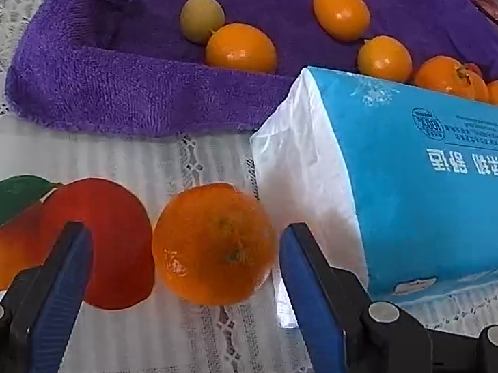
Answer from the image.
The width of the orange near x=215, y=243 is 4.1 centimeters.
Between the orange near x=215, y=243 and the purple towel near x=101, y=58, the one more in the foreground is the orange.
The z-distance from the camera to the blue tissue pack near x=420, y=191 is 12.1 centimeters.
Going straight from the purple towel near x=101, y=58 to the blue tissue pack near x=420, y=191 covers 12.1 centimeters.
